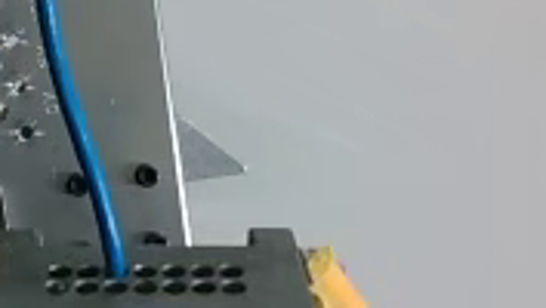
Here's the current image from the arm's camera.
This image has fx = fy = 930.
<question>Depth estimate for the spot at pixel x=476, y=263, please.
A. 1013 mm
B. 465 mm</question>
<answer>B.</answer>
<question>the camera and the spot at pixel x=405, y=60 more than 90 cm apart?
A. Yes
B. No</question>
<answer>B.</answer>
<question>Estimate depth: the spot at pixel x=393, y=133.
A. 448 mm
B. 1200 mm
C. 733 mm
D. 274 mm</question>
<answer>A.</answer>
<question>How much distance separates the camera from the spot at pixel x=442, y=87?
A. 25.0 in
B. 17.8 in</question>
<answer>B.</answer>
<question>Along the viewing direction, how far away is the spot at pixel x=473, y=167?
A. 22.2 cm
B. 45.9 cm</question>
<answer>B.</answer>
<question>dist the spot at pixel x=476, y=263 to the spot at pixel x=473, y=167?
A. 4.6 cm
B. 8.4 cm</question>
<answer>A.</answer>
